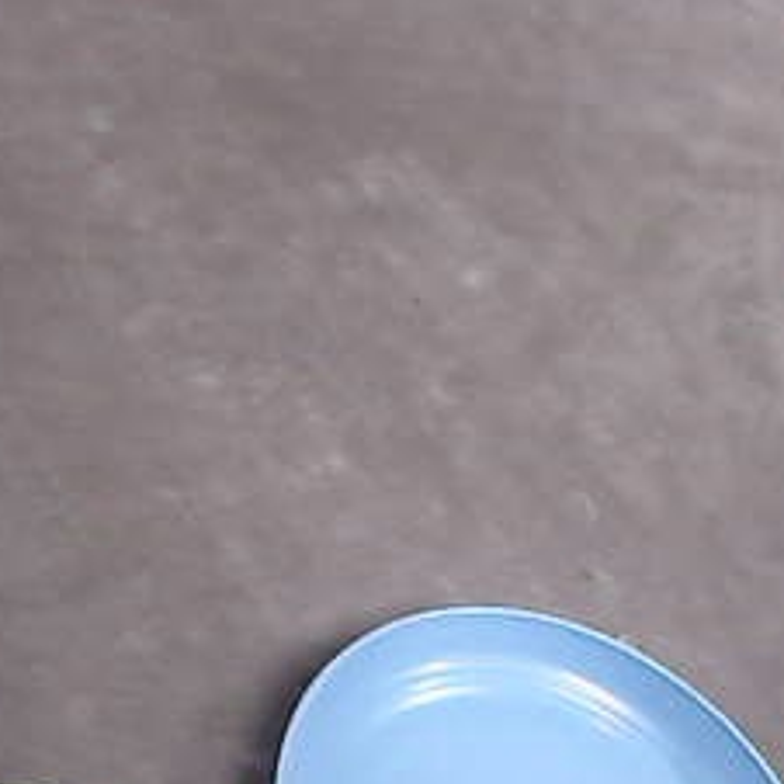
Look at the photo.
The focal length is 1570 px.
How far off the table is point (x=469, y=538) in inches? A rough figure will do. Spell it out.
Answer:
Zero inches
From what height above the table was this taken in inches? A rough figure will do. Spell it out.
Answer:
Sixteen inches
